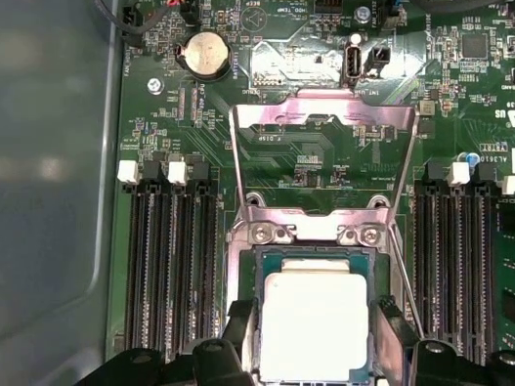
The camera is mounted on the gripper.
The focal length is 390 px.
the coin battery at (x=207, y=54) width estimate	2.2 cm
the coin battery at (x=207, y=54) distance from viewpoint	17.3 cm
